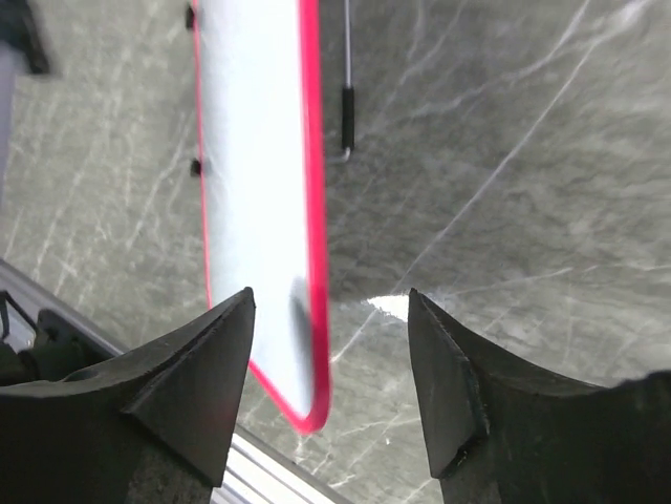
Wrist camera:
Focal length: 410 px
How far are the black sleeve at 346,110 and the spot at pixel 560,229 from each other?
19.4 cm.
Camera-to-black sleeve at 346,110 range?
35.2 cm.
distance from camera to the spot at pixel 173,64?
44.5 cm.
whether the spot at pixel 298,53 is farther from the viewer than the spot at pixel 31,175
Nope.
The spot at pixel 495,70 from the spot at pixel 286,207, distance?
22.5 cm.
What's the range from the camera to the spot at pixel 560,229?
28.6 cm.
the depth at the spot at pixel 286,207?
15.9 cm.
Which object has the greater depth, the spot at pixel 19,250 or the spot at pixel 495,70?
The spot at pixel 19,250.
